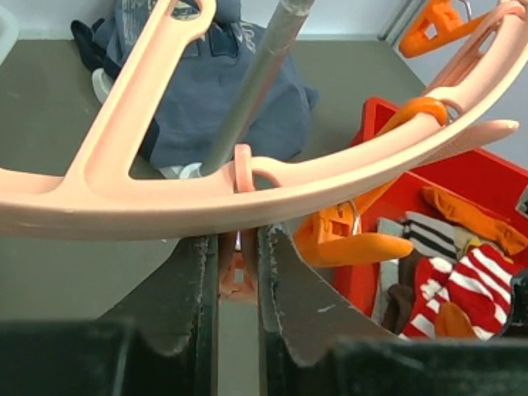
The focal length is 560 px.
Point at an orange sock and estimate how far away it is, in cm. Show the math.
Position in the image: (451, 207)
Endpoints: (421, 190), (524, 248)
Apparent span = √((524 − 421)² + (248 − 190)²) = 118 px
Actual span ≈ 14.8 cm
Depth = focal length × actual span ÷ apparent span = 560 × 14.8 ÷ 118 = 70.2 cm
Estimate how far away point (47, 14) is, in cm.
67.7
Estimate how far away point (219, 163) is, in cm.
53.4
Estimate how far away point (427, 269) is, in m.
0.60
